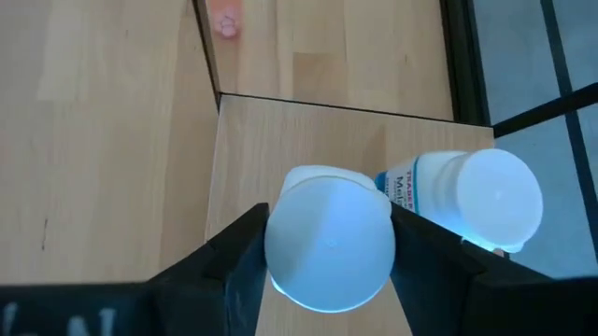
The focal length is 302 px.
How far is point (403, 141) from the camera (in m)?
0.198
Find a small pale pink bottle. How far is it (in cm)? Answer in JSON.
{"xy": [224, 22], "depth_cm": 23.9}
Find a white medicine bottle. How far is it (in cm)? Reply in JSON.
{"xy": [329, 247], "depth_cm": 8.6}
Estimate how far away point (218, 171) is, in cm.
17.9
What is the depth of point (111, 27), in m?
0.236
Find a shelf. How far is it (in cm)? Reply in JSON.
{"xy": [280, 136], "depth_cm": 18.9}
